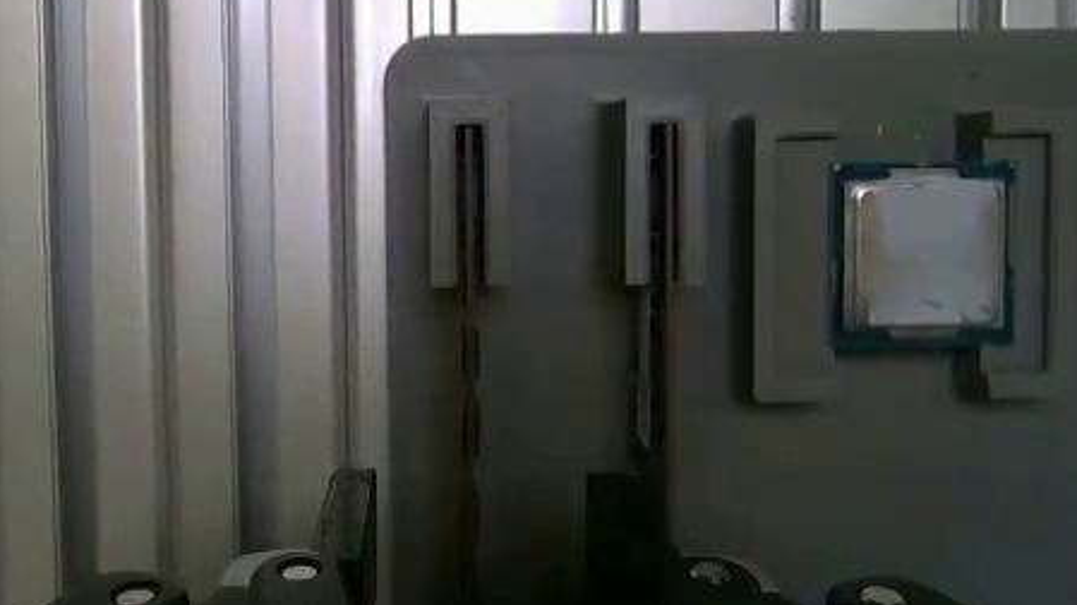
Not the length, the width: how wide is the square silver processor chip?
It's about 32 millimetres across.
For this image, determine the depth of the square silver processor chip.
184 millimetres from the camera.
